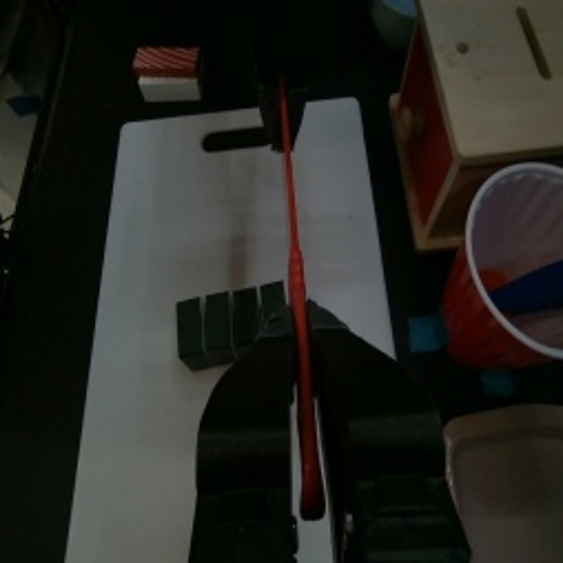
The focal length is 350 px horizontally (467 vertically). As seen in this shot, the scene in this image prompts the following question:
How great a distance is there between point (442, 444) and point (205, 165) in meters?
0.34

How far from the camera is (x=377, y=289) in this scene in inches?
12.10

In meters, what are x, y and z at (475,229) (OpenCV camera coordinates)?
(0.128, -0.026, 0.226)

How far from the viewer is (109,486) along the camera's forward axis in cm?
26.7

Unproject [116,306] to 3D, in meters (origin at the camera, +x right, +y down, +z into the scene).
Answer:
(-0.153, 0.018, 0.320)

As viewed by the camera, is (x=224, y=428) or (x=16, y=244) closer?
(x=224, y=428)

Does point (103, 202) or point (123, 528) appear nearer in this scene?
point (123, 528)

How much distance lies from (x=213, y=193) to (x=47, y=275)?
17.4 centimetres

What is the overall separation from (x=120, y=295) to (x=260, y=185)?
6.18 inches

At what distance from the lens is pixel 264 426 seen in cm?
7.3

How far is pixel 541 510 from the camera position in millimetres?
240

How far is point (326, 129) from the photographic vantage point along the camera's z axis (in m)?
0.37

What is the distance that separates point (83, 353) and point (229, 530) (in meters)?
0.29

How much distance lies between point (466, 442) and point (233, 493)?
232mm

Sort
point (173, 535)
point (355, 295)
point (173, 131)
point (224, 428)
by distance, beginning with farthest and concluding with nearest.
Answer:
point (173, 131) → point (355, 295) → point (173, 535) → point (224, 428)

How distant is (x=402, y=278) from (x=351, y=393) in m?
0.25

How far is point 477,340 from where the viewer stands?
0.22 meters

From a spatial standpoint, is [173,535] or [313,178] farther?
[313,178]

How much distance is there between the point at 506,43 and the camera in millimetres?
239

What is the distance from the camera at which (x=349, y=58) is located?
41.1cm

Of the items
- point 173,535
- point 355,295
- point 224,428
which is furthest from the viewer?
point 355,295

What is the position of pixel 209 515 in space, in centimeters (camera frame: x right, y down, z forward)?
(-1.4, 3.5, 6.9)

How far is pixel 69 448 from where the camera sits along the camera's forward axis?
0.28 m
